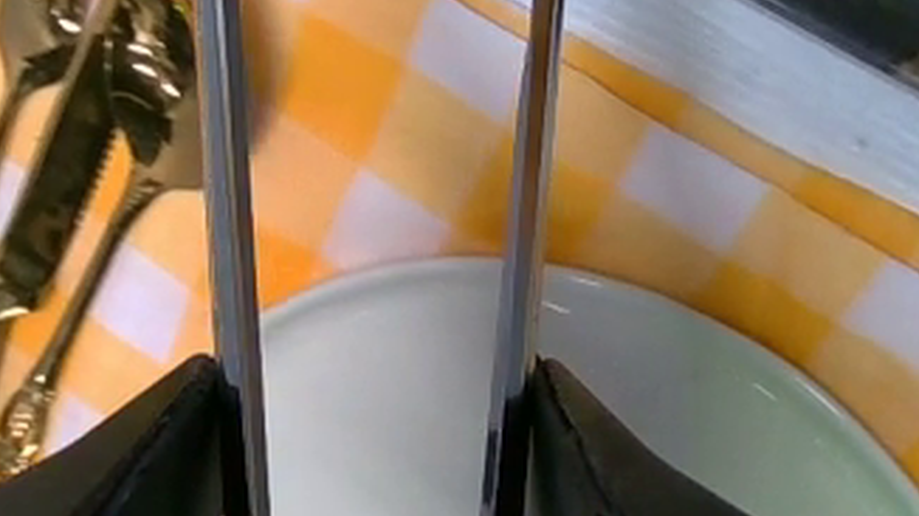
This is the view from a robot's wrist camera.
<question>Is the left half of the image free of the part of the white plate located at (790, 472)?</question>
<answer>yes</answer>
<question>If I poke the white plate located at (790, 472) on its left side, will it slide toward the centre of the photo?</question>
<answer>no</answer>
